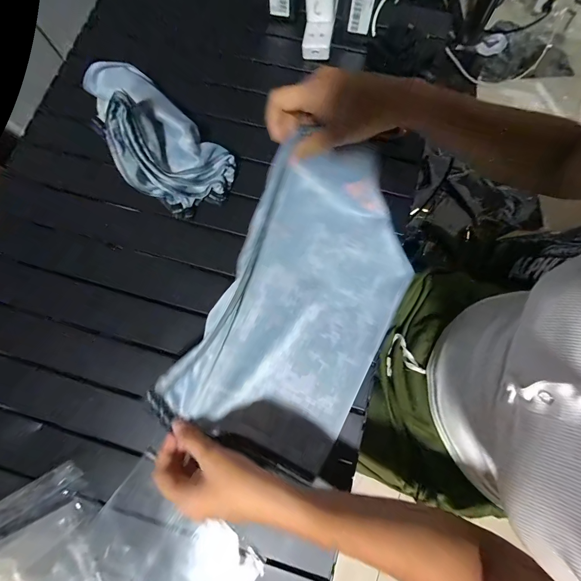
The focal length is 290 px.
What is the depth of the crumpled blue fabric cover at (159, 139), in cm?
37.4
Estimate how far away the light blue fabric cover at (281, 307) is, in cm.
32.5
